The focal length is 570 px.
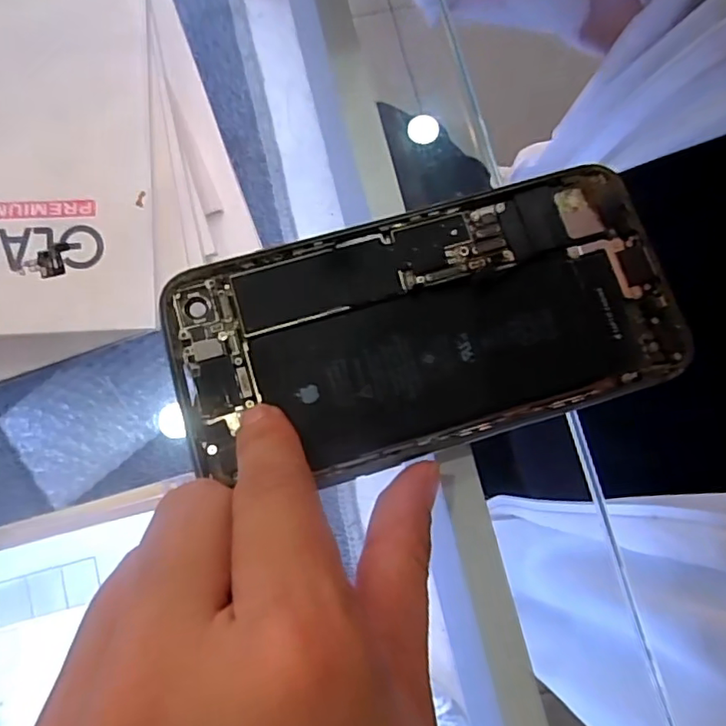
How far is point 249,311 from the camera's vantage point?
160 mm

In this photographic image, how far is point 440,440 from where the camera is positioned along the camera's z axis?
15.2 centimetres

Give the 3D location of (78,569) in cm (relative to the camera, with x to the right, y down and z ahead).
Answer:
(-12.3, 8.9, 24.7)

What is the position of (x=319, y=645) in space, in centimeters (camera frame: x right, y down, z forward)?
(-0.6, 4.0, 8.0)

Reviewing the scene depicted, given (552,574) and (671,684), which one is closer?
(671,684)

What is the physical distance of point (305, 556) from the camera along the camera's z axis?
3.72 inches

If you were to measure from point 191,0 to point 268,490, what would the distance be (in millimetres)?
540

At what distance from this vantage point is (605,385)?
158mm

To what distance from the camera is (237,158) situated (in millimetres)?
473

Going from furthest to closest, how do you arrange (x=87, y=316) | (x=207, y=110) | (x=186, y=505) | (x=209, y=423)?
(x=207, y=110)
(x=87, y=316)
(x=209, y=423)
(x=186, y=505)

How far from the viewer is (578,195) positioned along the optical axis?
0.168 metres

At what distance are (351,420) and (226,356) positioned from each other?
0.039m

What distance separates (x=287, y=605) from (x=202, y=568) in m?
0.020

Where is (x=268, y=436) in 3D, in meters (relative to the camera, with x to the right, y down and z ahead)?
(-0.022, 0.017, 0.134)

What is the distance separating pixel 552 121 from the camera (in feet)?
1.961

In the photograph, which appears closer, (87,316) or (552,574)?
(552,574)

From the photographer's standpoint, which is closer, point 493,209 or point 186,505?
point 186,505

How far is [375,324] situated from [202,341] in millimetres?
48

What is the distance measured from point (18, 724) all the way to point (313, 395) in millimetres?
195

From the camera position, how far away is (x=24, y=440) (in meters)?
0.416

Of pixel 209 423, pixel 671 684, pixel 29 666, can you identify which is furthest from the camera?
pixel 29 666

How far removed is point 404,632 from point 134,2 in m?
0.442

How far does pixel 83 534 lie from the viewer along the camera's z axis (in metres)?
0.252
